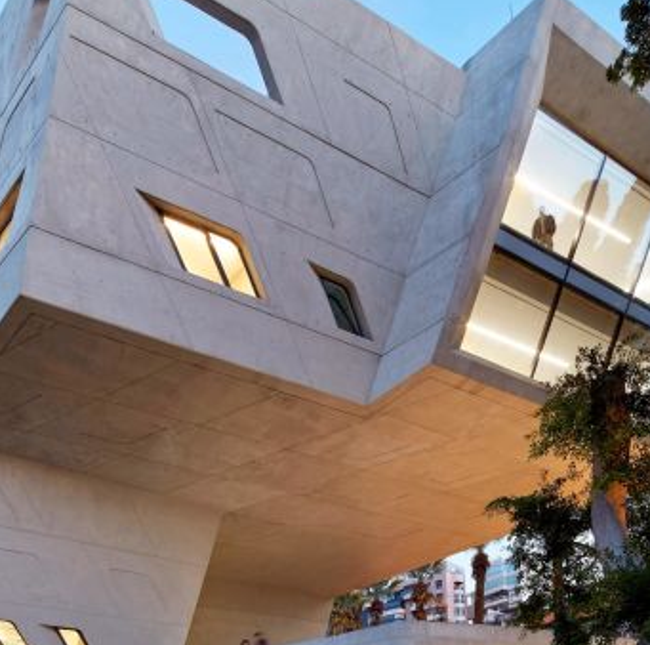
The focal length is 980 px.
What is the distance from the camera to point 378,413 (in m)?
20.8

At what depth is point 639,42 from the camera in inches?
548

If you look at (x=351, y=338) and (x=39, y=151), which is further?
(x=351, y=338)

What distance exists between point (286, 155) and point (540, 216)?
5.80 meters

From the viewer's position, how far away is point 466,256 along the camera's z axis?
64.3ft

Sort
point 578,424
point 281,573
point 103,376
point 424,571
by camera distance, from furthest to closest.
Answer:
1. point 424,571
2. point 281,573
3. point 103,376
4. point 578,424

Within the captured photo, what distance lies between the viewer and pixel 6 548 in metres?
21.5

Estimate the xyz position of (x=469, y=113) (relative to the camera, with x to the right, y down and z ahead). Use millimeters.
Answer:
(3210, -4662, 22176)

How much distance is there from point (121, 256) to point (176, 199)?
1701 millimetres

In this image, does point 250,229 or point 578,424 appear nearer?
point 578,424

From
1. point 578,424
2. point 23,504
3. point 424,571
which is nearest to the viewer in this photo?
point 578,424

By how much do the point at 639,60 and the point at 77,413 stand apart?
12.6 m

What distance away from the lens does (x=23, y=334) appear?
17.2 m

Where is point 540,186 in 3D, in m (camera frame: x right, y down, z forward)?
(4.64, -2.95, 21.62)

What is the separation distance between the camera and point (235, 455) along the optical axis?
72.9 ft

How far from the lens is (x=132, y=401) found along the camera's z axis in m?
19.6

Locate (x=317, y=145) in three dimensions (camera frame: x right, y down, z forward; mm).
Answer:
(-172, -3683, 20508)

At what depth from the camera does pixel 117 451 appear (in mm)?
21846

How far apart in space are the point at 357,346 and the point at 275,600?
52.3ft

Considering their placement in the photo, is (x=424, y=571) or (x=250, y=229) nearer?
(x=250, y=229)

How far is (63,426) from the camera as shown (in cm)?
2070

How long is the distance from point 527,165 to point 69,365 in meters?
10.5

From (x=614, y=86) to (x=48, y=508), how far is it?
15.6 m
